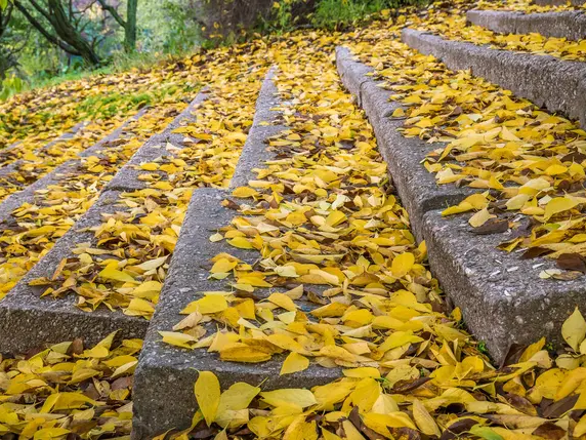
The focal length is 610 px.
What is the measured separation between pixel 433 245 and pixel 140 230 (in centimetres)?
97

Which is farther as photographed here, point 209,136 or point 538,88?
point 209,136

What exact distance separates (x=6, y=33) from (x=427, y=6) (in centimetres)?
918

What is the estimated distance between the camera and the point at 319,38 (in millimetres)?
6267

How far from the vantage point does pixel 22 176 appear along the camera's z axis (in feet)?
12.1

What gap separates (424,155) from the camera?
188 centimetres

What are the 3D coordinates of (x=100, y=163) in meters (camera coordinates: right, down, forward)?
(-1.10, -0.32, 3.50)

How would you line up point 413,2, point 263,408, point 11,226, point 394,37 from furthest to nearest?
1. point 413,2
2. point 394,37
3. point 11,226
4. point 263,408

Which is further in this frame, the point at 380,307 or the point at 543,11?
the point at 543,11

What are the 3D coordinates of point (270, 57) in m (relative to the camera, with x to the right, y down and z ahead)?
(-0.21, -1.57, 5.93)

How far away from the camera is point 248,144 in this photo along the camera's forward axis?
8.69 feet

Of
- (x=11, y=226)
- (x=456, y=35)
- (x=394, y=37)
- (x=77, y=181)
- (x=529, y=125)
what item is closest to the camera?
(x=529, y=125)

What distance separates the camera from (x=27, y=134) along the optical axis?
5.49m

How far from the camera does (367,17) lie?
647 centimetres

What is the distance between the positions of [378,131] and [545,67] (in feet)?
2.19

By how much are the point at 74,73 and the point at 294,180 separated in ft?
27.9

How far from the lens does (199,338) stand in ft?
3.72

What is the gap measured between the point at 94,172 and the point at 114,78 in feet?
13.0

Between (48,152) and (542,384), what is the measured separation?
3987 millimetres

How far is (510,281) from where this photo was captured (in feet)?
3.63

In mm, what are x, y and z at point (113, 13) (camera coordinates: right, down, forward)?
(-2968, -3399, 10102)

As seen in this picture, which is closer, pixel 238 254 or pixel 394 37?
pixel 238 254

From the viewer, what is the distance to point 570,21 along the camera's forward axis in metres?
2.80
